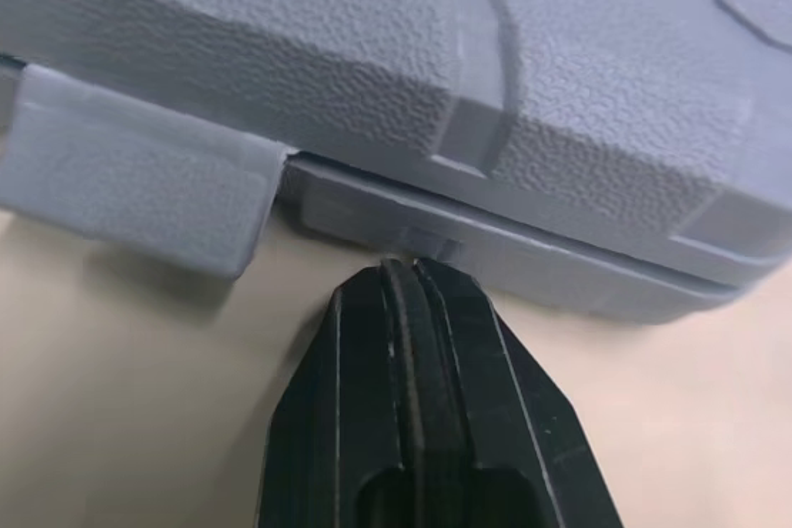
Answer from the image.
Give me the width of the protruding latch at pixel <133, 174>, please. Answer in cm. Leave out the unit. 1.8
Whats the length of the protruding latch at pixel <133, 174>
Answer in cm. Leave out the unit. 3.4
